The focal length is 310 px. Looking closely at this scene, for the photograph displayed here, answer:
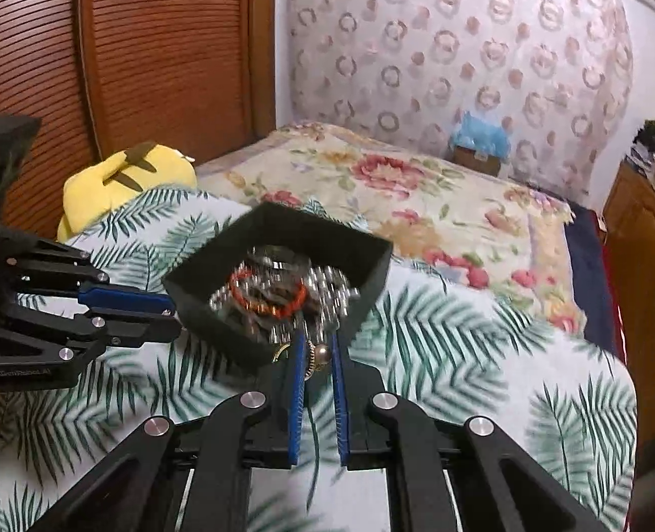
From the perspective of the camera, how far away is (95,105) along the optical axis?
0.617 m

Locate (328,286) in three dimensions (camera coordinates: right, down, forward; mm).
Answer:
(1, 17, 254)

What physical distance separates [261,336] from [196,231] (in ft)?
0.599

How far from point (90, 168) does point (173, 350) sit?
1.978 ft

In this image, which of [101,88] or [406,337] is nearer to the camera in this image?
[406,337]

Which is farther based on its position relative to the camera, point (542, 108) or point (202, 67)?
point (542, 108)

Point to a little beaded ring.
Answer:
[320, 353]

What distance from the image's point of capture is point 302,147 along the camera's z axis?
1.211m

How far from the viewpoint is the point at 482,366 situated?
21.7 centimetres

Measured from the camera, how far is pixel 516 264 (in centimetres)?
74.6

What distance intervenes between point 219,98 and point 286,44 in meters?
1.211

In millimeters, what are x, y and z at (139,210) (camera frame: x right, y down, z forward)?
(-266, -78, 377)

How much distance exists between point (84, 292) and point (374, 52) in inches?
82.93

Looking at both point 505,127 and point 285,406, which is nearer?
point 285,406

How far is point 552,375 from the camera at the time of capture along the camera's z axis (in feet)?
0.665

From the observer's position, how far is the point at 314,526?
134 mm

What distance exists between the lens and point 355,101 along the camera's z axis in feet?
6.302

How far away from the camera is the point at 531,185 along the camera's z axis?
1.655m
